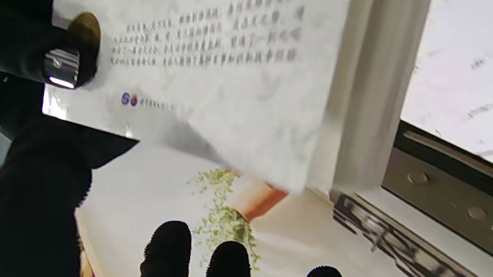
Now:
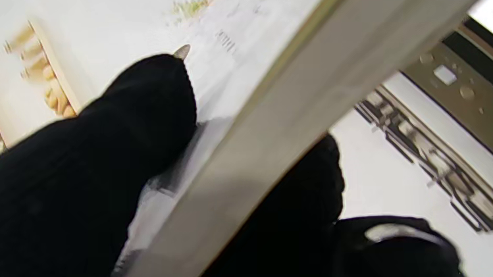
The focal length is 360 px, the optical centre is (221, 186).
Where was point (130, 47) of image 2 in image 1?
[158, 216]
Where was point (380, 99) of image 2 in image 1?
[436, 263]
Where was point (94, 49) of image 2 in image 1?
[123, 220]
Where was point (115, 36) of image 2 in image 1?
[143, 207]
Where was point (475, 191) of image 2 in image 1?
out of view
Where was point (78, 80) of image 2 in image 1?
[106, 252]
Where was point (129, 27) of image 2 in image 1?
[157, 198]
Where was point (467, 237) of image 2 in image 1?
out of view
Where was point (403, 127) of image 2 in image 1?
out of view
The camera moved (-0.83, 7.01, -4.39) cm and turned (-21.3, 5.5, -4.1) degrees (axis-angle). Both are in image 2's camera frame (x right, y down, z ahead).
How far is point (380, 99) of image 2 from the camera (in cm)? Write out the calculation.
In image 1: (436, 263)
Lens distortion: small
Corrected for the turn = (436, 263) rotated by (21.3, -5.5, 4.1) degrees = (388, 140)
Shift in y = 140 - 99 = 41 px
Pixels from centre = 140 - 186 = -46 px
Depth = (focal length * move down - pixels from centre * move ahead) / shift = (360 * 7.01 - (-46) * (-4.39)) / 41 = (2523.6 - 201.94) / 41 = 2321.66 / 41 = 56.6 cm
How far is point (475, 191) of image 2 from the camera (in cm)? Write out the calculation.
In image 1: out of view, so can't triangulate
Depth ≈ 48.0 cm
